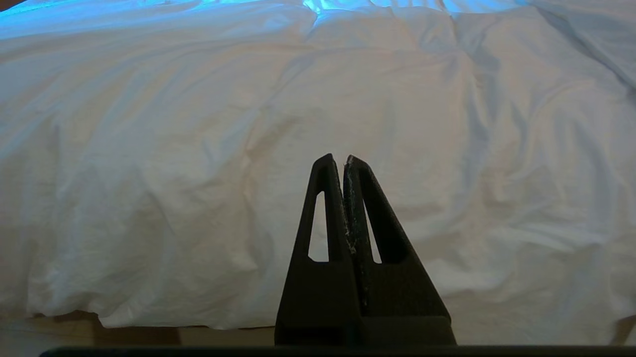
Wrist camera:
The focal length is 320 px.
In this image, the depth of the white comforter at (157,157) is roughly 42.9cm.
